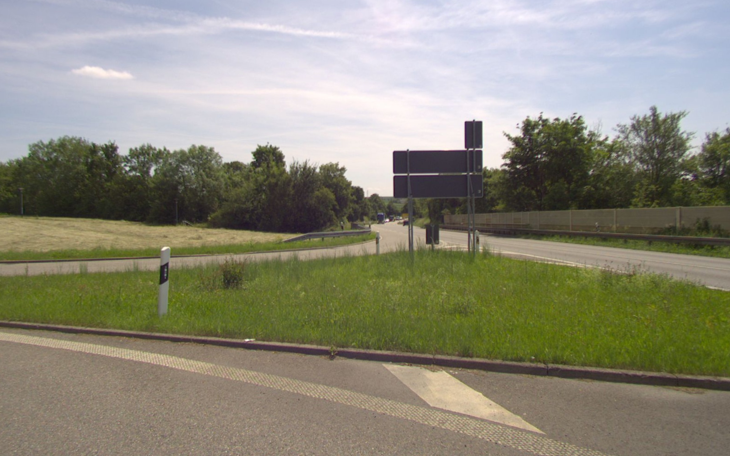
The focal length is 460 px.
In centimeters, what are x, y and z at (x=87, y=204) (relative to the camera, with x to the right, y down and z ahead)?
(-3827, -313, 6082)

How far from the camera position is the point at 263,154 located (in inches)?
2845

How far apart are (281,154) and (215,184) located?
25114 millimetres

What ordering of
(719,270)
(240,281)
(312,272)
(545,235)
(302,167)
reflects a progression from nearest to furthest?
(240,281), (312,272), (719,270), (545,235), (302,167)

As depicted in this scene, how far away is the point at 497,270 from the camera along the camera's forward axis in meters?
11.4

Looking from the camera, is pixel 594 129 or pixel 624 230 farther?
pixel 594 129

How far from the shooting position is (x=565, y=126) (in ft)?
132

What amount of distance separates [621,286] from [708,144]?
120 ft

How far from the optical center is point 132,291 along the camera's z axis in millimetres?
8560

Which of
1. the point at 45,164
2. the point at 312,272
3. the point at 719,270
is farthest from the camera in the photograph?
the point at 45,164

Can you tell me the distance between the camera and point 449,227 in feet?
216

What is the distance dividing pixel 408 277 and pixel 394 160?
19.4 feet

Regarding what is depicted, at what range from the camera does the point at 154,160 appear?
2367 inches

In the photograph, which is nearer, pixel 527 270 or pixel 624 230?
pixel 527 270

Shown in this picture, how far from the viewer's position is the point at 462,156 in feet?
51.3

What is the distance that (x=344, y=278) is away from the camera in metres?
11.1

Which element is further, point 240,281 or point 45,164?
point 45,164

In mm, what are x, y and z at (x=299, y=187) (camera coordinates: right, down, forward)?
(-6894, -4162, 47845)

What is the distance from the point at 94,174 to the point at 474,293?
64486 mm

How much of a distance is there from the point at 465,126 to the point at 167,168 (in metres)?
55.2

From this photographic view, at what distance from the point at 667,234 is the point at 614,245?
265cm

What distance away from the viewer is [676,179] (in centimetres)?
3548

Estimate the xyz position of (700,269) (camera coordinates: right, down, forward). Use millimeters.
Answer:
(10366, 1230, 15280)
